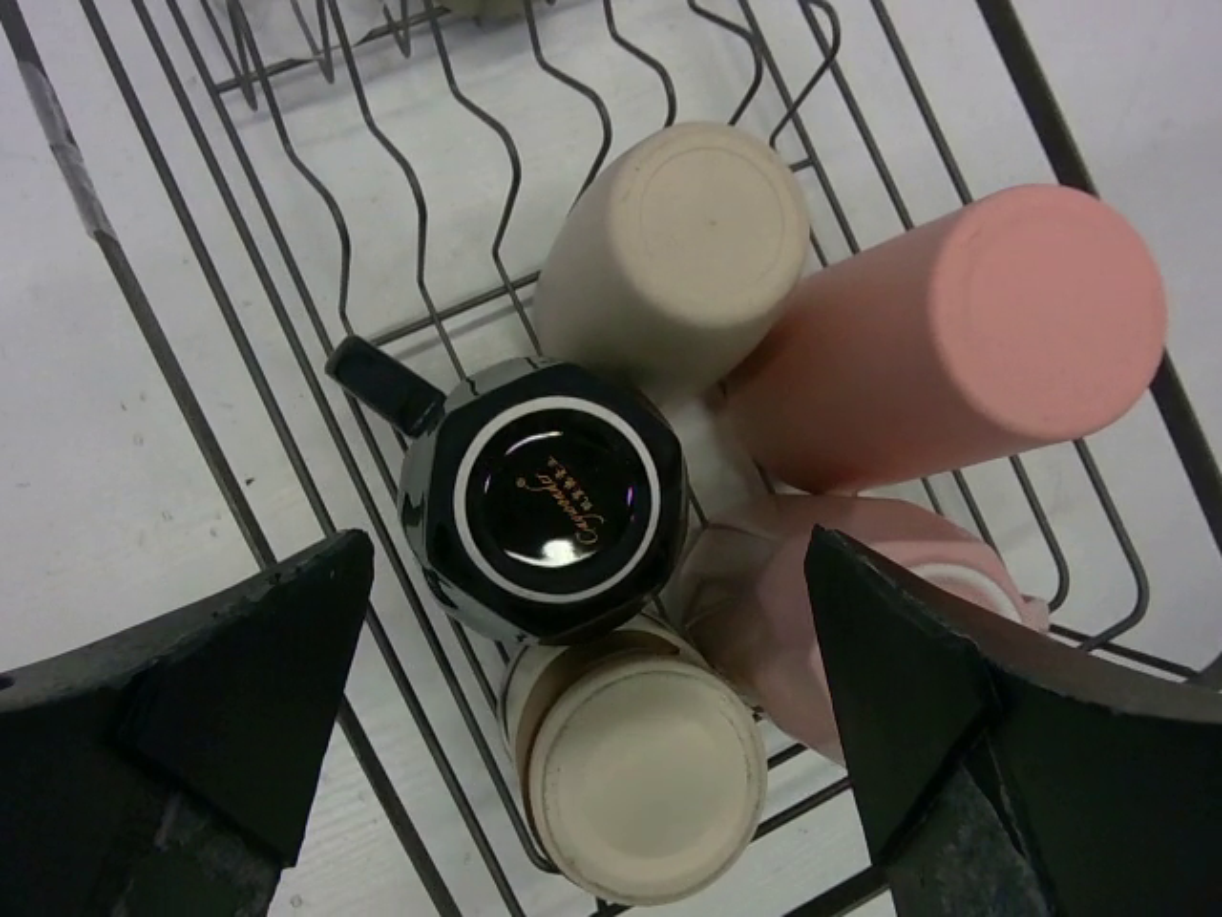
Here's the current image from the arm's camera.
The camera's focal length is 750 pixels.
Determine whether the pink tumbler located at <995, 333> is narrower than 10 centimeters.

Yes.

Depth reading at the pink tumbler located at <995, 333>? Give it in centimeters.

16.6 centimeters.

What would the pink tumbler located at <995, 333> measure tip to tip? Give it in centimeters.

14.1 centimeters.

